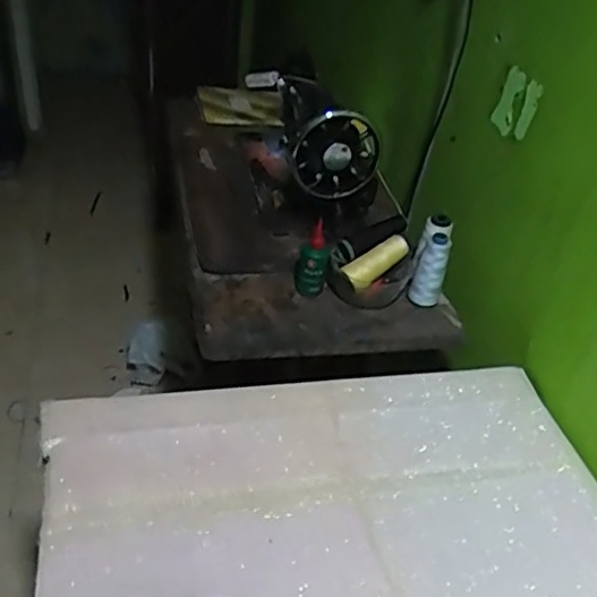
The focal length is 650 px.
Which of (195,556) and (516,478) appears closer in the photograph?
(195,556)

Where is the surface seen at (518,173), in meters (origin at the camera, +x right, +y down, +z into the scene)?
(0.295, -0.167, 0.880)

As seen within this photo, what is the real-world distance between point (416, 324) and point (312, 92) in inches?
18.13

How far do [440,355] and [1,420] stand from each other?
3.836 ft

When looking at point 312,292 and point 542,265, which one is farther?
point 312,292

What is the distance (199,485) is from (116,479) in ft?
0.288

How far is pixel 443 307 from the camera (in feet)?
3.152

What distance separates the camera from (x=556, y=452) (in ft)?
2.509

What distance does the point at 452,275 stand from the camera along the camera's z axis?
1.026 m

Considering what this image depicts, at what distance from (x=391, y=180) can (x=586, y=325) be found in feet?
1.545

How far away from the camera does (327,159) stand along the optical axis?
926mm

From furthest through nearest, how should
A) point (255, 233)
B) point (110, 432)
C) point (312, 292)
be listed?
point (255, 233) > point (312, 292) > point (110, 432)

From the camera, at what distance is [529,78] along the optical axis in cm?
85.5

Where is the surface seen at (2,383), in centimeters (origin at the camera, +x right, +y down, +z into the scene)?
(-77.1, 22.2, 167.1)

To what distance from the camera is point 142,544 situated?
62.1 centimetres

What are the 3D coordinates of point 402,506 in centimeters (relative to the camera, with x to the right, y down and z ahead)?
(11.2, 22.4, 69.1)

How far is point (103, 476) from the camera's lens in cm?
67.3

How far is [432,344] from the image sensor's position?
3.042 ft

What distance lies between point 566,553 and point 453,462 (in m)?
0.144

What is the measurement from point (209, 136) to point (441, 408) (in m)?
0.733

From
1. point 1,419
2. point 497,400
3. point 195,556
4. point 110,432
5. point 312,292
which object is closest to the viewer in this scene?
point 195,556

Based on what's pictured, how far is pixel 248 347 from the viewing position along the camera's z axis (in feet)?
2.872
